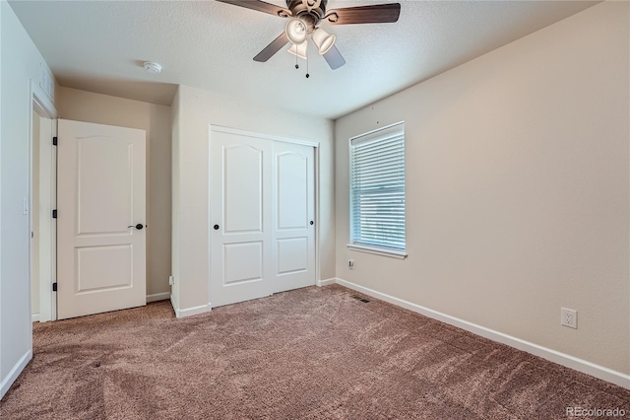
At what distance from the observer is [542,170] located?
80.8 inches

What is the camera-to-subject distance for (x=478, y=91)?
2422mm

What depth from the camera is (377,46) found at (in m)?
2.23

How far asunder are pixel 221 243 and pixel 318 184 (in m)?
1.58

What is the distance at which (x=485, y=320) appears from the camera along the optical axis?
2.39 meters

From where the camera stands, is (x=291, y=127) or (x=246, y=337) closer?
(x=246, y=337)

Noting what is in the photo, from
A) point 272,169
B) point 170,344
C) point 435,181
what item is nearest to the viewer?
point 170,344

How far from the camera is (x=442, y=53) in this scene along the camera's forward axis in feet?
7.68

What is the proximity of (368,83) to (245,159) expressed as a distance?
1.67 metres

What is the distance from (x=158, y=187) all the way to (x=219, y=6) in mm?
2359

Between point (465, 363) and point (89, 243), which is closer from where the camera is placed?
point (465, 363)

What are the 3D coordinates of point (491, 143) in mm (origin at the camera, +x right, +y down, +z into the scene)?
(1526, -574, 2348)

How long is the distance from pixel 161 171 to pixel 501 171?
3703 mm

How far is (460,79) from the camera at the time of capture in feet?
8.36

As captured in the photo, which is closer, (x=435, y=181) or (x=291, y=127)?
(x=435, y=181)

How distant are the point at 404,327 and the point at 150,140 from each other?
361cm

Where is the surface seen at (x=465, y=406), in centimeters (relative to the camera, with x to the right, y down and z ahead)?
(86, 113, 156)

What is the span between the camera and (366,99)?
332 centimetres

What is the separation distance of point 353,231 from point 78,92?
3.67 metres

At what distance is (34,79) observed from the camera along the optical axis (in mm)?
2184

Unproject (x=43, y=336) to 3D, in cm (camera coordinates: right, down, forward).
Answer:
(-241, 112, 241)

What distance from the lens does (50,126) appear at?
2758mm

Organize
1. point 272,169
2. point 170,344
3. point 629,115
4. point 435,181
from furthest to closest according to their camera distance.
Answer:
point 272,169 → point 435,181 → point 170,344 → point 629,115
